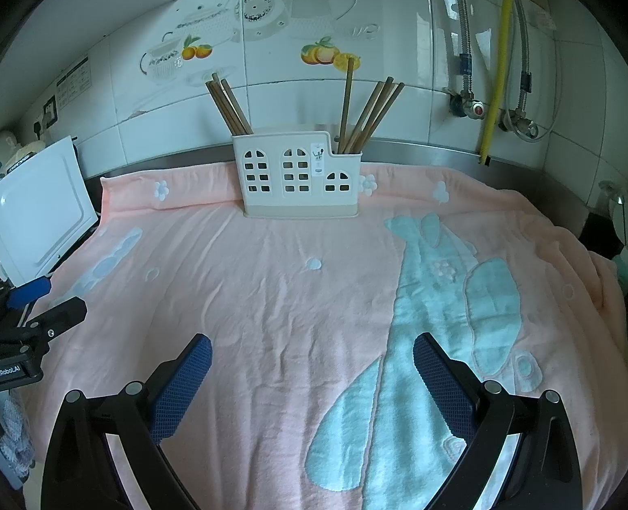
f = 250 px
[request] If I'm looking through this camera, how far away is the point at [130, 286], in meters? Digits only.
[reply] 0.283
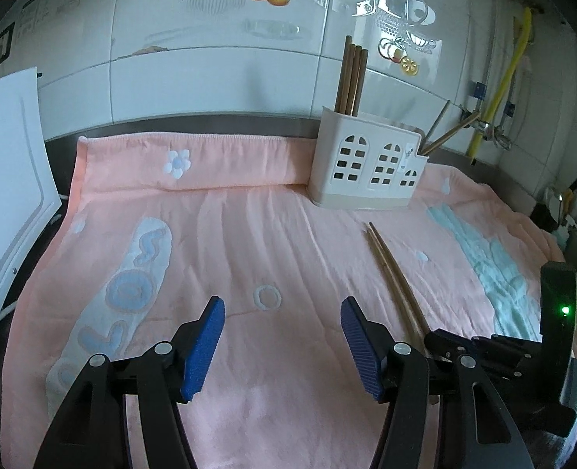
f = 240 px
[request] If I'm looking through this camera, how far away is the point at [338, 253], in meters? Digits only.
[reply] 0.281
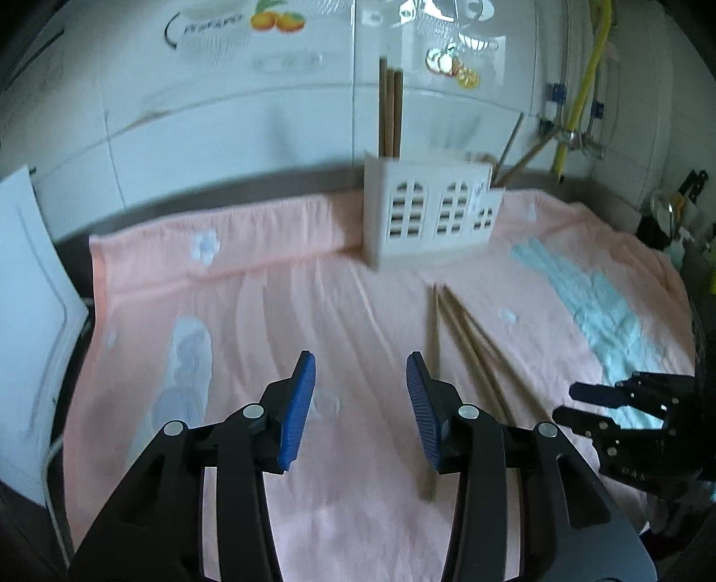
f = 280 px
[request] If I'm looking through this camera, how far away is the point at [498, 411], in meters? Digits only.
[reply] 0.199
